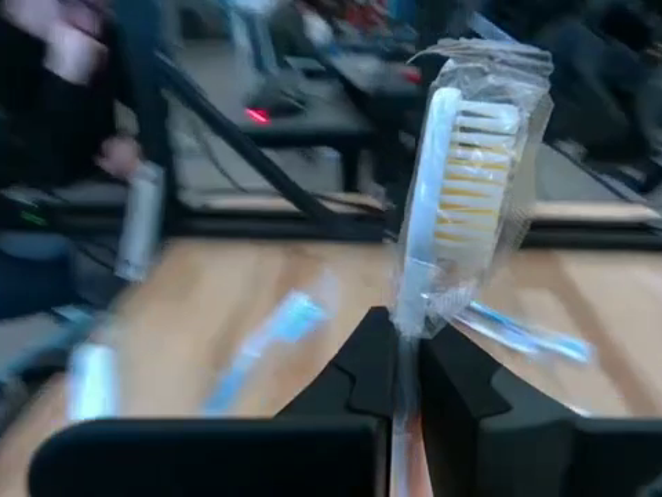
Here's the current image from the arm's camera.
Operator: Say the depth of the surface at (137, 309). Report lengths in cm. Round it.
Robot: approximately 50 centimetres
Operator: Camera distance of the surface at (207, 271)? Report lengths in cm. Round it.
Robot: approximately 56 centimetres
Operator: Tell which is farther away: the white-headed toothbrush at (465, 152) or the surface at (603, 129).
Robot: the surface at (603, 129)
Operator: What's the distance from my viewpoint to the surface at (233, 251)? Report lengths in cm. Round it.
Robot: approximately 61 centimetres
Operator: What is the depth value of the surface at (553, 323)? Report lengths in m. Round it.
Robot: approximately 0.47 metres
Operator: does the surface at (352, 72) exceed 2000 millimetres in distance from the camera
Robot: no
